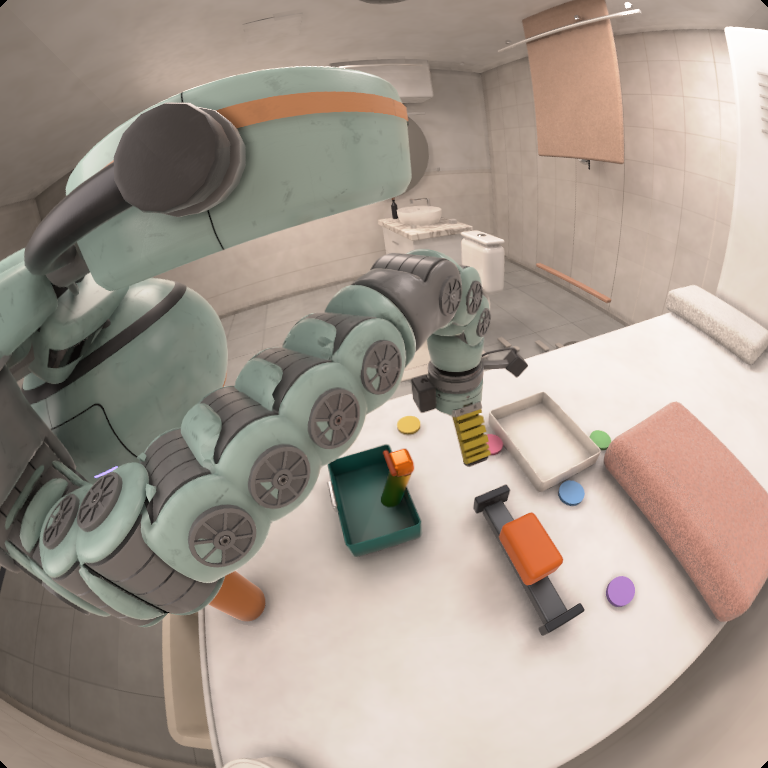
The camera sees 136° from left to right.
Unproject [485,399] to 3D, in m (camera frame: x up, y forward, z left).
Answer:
(-0.035, 0.718, -0.232)

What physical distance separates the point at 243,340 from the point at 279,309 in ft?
2.261

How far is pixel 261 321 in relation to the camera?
11.183 feet

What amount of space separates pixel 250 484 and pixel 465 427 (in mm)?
293

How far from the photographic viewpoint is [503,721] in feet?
0.756

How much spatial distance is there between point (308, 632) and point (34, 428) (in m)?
0.432

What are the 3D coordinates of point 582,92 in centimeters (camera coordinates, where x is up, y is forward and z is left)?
(191.4, 121.8, -130.4)

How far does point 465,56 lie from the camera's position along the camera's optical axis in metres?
2.130

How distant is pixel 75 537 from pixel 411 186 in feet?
13.759

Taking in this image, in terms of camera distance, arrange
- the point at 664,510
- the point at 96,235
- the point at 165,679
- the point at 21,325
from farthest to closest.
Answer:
the point at 165,679 → the point at 664,510 → the point at 21,325 → the point at 96,235

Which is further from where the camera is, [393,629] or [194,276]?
[194,276]

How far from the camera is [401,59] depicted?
87.46 inches

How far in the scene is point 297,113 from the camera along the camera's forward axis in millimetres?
91

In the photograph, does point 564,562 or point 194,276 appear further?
point 194,276

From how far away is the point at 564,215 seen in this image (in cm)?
271.2

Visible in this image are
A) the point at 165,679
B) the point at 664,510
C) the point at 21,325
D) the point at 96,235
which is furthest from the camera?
the point at 165,679

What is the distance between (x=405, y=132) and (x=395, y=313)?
0.119 m

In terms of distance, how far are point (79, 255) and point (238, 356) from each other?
2938 mm

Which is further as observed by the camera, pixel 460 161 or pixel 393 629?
pixel 460 161

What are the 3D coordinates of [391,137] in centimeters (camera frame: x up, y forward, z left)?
(12.4, 13.1, -0.4)

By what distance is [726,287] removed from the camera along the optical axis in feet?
2.540

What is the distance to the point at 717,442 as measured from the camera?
15.33 inches

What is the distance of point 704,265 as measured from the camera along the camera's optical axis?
4.647 feet
